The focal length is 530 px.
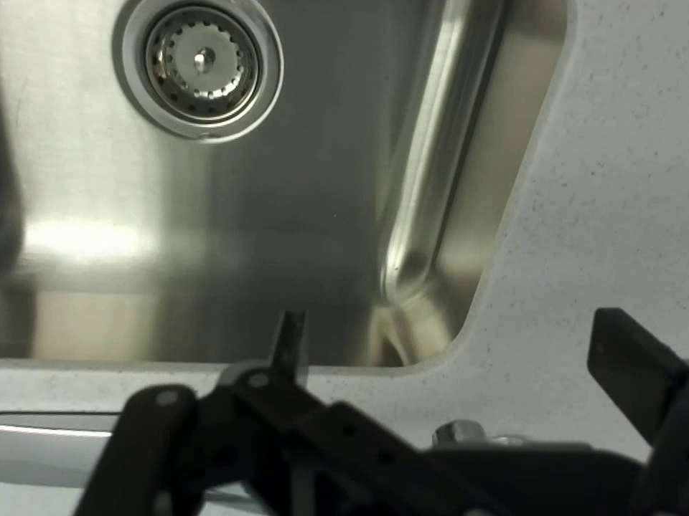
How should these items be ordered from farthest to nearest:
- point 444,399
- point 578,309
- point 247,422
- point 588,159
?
point 444,399 > point 578,309 > point 588,159 > point 247,422

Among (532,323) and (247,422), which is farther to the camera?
(532,323)

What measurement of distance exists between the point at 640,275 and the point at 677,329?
0.224 feet

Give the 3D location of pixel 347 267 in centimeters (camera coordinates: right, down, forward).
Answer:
(0.2, 0.9, 48.5)

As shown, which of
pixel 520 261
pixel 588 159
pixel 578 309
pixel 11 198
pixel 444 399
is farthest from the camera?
pixel 11 198

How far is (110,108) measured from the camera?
401 mm

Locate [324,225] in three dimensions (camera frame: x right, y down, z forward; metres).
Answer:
(-0.018, -0.029, 0.472)

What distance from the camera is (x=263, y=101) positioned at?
1.365 ft

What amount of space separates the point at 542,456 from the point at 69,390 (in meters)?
0.319

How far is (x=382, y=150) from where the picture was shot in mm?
440

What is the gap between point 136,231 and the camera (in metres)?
0.451

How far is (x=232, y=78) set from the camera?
1.343 feet

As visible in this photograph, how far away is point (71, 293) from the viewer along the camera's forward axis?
43.6 centimetres

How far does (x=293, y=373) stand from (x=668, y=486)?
0.078 metres

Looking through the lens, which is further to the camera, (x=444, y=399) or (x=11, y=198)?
(x=11, y=198)

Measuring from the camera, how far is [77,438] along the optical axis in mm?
336

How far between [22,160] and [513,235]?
0.366 metres

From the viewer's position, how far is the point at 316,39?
1.301ft

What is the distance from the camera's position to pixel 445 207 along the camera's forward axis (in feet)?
1.428

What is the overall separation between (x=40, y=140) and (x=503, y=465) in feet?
1.391

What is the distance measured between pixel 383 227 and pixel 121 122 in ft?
0.752

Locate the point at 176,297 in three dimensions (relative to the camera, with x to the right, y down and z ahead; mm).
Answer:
(-146, 35, 460)
